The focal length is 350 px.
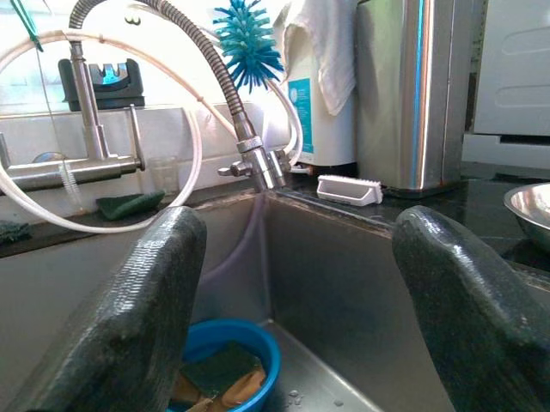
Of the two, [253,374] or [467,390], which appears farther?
[253,374]

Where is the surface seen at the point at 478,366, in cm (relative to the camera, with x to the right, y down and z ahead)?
(3.8, 3.1, 6.4)

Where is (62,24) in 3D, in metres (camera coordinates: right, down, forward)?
(-0.224, -0.187, 0.357)

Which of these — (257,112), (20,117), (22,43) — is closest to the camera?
(22,43)

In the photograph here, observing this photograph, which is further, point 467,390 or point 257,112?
point 257,112

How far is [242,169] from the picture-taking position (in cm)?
31.1

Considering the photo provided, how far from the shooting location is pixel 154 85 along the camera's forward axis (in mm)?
455

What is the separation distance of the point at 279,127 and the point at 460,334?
492mm

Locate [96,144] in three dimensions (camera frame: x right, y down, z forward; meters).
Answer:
(-0.206, -0.067, 0.390)

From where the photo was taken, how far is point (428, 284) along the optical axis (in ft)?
0.265

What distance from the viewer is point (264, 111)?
1.709ft

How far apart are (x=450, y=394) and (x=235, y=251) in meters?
0.434

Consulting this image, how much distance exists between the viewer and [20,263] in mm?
351

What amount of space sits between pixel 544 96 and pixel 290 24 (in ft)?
1.341

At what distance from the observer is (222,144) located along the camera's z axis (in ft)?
1.686

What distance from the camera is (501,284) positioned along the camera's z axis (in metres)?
0.063

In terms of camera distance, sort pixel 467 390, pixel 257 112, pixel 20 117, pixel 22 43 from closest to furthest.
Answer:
pixel 467 390 < pixel 22 43 < pixel 20 117 < pixel 257 112

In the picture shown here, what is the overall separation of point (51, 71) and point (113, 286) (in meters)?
0.437

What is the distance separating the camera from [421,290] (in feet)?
0.278

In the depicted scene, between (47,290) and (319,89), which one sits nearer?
(47,290)

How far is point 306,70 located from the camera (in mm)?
464

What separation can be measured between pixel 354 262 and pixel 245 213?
185mm

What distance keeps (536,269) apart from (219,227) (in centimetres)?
35.4
